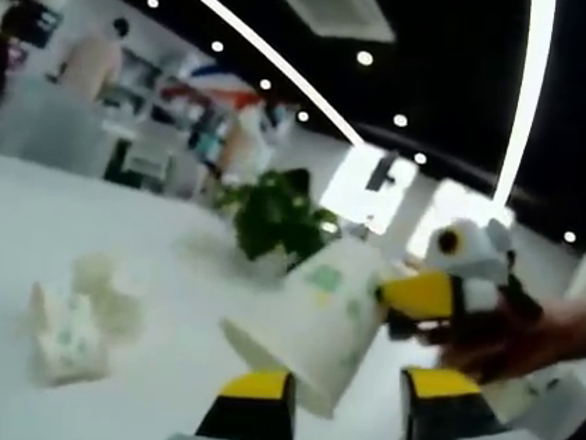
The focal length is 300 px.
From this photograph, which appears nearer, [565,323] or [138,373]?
[565,323]

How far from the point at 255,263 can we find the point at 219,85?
5063 mm

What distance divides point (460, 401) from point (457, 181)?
5.632 meters

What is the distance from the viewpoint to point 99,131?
223.3 cm

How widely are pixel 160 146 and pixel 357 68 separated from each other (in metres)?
2.654

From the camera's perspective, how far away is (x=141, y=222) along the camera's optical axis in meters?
0.825

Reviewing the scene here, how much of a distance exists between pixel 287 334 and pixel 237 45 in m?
5.655

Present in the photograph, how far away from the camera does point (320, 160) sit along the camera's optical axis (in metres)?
6.049

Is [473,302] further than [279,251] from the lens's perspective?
No

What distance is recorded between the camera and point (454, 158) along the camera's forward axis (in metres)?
4.249

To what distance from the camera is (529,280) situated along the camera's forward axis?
3667 millimetres

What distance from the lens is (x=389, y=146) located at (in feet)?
17.261

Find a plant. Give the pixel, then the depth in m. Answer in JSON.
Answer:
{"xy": [276, 215], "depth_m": 0.779}

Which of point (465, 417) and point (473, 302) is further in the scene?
point (473, 302)

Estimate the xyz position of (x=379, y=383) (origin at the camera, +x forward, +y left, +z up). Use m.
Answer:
(0.566, -0.182, -0.364)

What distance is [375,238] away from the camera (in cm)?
536.7

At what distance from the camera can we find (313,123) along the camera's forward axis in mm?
6238

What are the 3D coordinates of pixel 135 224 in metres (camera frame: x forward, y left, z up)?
(0.787, 0.468, -0.006)
